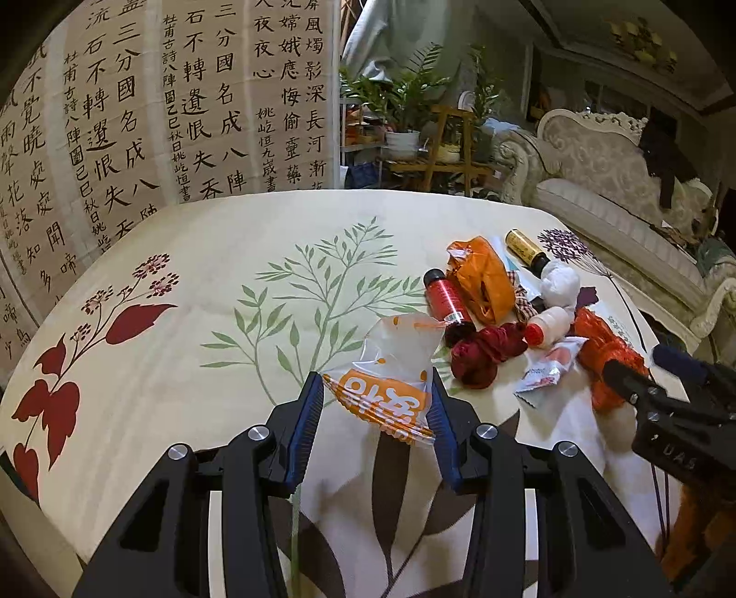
If I'm looking through this camera, how far away is point (388, 528), in inches? 4.1
If I'm looking through this camera, how far away is point (321, 187), in inches? 39.9
If I'm looking through this camera, how far away is point (336, 217), in inches? 13.6
If I'm looking through this camera, how far away is point (439, 227), in inches? 13.2
